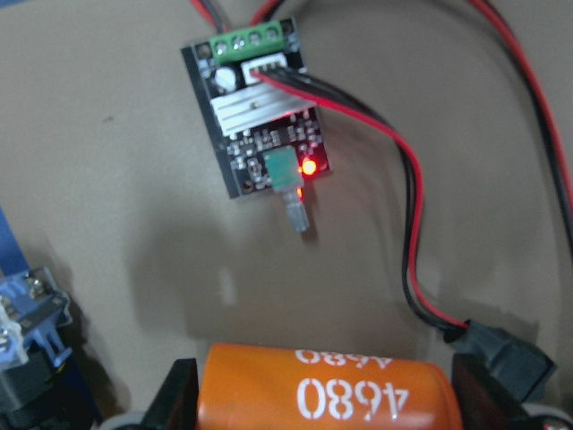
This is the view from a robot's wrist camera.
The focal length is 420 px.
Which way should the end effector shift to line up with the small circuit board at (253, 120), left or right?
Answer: left
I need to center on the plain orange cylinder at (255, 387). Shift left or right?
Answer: left
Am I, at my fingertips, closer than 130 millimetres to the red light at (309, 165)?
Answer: yes
